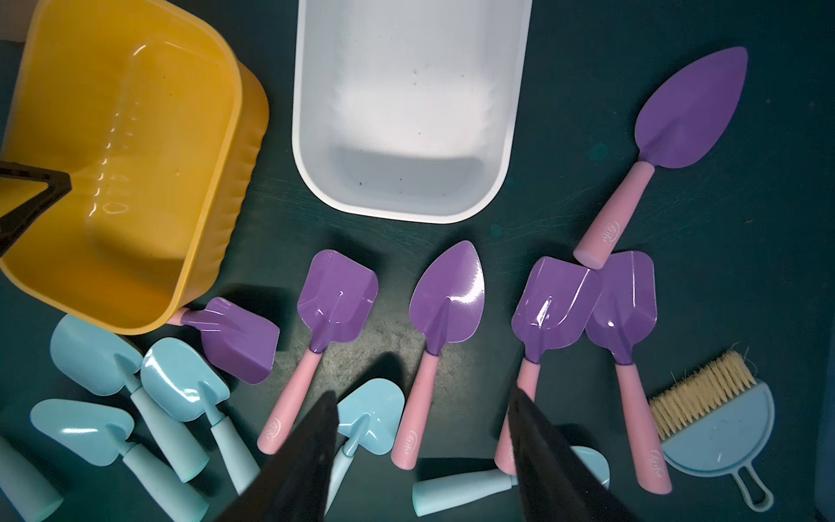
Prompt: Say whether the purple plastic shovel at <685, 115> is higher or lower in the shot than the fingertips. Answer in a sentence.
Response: The purple plastic shovel at <685, 115> is higher in the shot.

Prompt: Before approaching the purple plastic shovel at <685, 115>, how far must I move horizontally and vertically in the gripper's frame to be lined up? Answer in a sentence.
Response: To line the gripper up with the purple plastic shovel at <685, 115> in its own frame, it should move 241 mm right and 69 mm up.

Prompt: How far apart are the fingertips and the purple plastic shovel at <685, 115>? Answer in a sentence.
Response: The purple plastic shovel at <685, 115> lies roughly 338 mm from the fingertips.

